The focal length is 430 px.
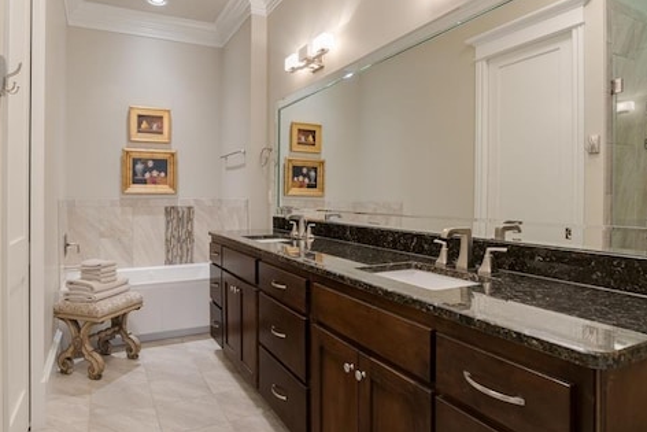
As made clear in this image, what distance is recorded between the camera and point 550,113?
1.46 meters

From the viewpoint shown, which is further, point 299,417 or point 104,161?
point 104,161

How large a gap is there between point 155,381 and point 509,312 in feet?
7.79

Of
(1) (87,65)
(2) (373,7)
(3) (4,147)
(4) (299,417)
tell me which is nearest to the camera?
(3) (4,147)

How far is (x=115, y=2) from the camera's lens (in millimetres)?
3556

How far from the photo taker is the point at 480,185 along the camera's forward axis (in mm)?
1737

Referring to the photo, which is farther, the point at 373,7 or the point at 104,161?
the point at 104,161

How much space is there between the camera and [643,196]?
1227 millimetres

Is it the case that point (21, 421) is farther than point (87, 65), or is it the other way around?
point (87, 65)

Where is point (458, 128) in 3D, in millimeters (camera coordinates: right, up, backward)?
(566, 372, -1837)

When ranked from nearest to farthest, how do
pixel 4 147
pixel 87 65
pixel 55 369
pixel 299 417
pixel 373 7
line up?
pixel 4 147, pixel 299 417, pixel 373 7, pixel 55 369, pixel 87 65

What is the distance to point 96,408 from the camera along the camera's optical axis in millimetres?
2389

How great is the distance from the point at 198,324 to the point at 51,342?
1103mm

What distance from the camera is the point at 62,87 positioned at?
3190 mm

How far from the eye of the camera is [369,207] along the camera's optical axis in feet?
7.95

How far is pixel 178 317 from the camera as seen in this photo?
354 centimetres

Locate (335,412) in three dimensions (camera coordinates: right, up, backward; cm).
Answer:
(4, -72, -164)

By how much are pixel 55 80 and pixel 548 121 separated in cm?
287

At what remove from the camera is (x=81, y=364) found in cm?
296

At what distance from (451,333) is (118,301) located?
248 cm

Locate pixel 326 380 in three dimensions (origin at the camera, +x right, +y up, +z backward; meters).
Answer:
(0.01, -0.62, -1.69)

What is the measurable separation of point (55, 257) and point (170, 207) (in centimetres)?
129

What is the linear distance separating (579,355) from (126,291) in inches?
116
